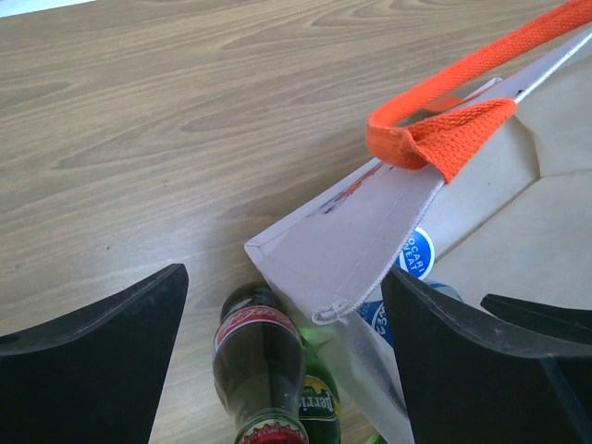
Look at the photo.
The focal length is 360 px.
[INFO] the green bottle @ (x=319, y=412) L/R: right
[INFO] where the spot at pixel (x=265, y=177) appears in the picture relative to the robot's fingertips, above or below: above
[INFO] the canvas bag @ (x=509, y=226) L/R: right
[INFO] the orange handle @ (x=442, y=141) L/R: right
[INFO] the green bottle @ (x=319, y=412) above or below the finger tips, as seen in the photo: below
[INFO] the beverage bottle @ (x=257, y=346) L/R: left
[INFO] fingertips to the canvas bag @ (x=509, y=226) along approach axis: 16 centimeters
